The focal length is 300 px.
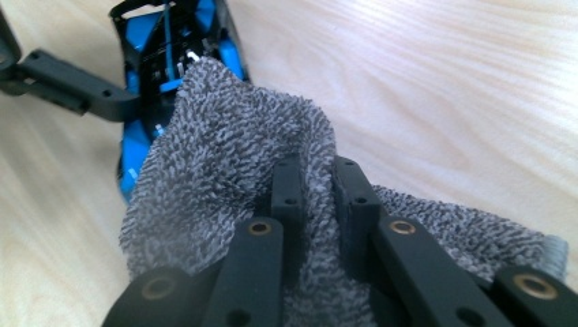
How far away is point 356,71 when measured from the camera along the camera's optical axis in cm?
16.5

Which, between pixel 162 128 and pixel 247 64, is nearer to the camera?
pixel 162 128

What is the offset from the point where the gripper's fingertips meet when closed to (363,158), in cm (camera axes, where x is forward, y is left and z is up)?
(2.7, -2.6, 0.9)

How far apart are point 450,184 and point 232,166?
0.094 meters

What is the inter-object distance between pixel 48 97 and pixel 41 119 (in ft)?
0.298

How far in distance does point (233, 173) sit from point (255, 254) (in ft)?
0.119

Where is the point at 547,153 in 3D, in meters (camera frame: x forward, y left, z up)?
(0.127, -0.111, 0.004)

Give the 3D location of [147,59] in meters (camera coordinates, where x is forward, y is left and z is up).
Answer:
(0.146, 0.069, 0.051)

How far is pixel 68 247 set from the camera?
0.141 m

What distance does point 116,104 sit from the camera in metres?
0.121

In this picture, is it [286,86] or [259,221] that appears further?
[286,86]

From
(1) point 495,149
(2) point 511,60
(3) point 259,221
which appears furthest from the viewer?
(2) point 511,60

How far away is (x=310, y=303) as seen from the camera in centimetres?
7.2

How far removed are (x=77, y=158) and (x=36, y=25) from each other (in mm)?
159

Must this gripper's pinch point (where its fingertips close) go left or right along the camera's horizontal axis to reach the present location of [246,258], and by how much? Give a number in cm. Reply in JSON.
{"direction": "left", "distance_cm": 1.7}

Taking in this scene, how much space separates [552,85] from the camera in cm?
14.2

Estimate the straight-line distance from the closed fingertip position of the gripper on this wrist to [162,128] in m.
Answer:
0.072

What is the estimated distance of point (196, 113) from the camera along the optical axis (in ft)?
0.296

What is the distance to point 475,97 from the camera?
145 mm

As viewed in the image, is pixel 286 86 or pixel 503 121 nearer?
pixel 503 121

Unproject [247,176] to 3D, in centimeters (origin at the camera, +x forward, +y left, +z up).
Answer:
(9.2, 1.3, -0.4)

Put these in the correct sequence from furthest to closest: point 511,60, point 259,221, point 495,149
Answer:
1. point 511,60
2. point 495,149
3. point 259,221

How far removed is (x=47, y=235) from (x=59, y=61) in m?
0.086

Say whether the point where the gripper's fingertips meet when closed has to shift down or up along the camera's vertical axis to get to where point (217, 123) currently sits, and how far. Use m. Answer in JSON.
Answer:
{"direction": "up", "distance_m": 0.019}

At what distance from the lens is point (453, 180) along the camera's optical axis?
0.418 ft

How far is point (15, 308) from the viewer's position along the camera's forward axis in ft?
0.428

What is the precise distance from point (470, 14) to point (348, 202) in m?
0.165
